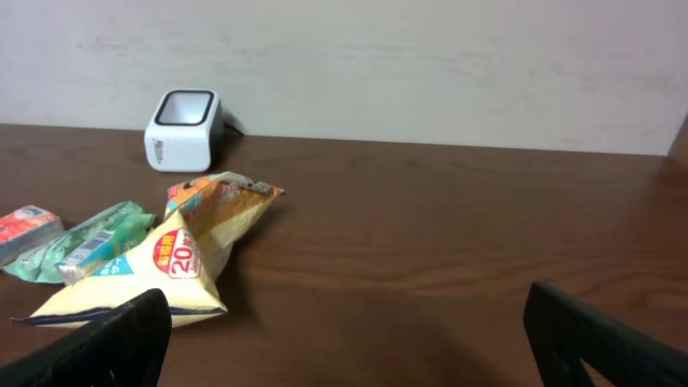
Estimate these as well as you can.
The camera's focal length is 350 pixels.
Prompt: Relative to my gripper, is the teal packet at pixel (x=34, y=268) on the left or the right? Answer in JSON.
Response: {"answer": "left"}

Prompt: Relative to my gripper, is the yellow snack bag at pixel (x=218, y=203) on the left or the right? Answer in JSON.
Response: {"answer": "left"}

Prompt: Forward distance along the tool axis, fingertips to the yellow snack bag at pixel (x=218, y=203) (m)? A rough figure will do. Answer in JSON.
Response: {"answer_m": 0.21}

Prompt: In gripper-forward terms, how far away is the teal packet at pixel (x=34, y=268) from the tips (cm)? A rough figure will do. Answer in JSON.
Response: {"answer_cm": 17}

